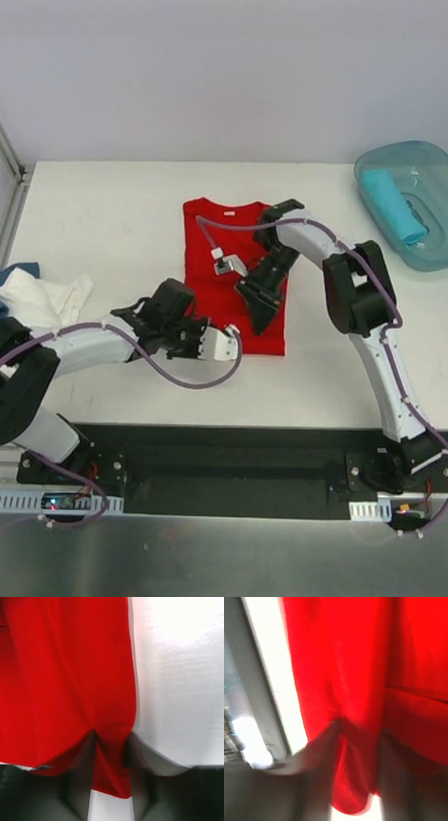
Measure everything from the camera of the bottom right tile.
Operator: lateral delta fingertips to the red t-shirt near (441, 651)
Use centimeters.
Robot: 4.0 right
